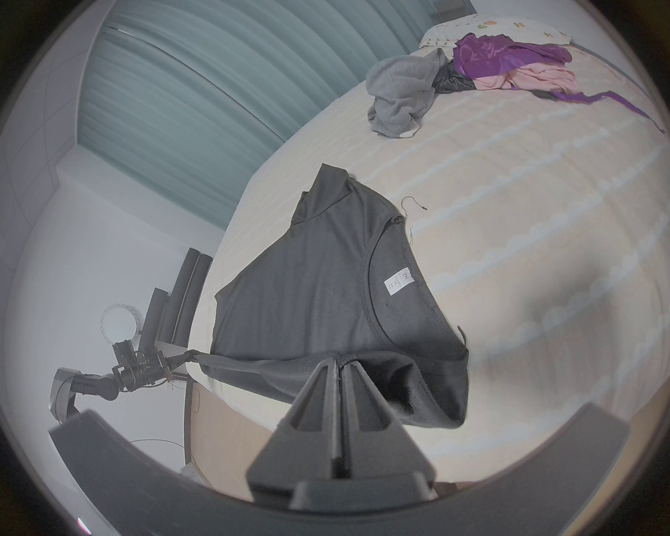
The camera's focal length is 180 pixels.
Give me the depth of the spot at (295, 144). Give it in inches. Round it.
33 in
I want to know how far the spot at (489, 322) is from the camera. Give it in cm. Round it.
12 cm
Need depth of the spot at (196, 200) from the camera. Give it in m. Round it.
1.88 m
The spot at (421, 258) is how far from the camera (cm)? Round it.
19 cm
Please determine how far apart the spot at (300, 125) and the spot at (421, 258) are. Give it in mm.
1592 mm
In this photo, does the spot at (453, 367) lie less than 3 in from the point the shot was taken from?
No
